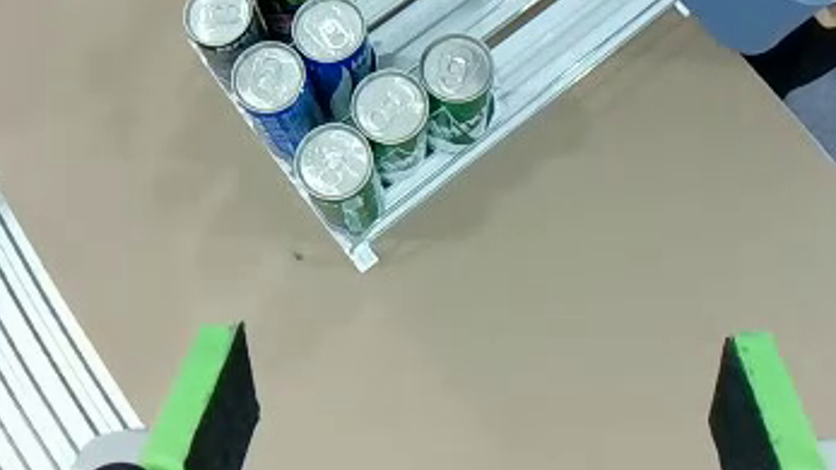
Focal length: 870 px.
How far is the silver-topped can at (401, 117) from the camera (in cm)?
58.4
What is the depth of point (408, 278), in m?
0.68
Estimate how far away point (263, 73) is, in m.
0.58
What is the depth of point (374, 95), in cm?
57.9
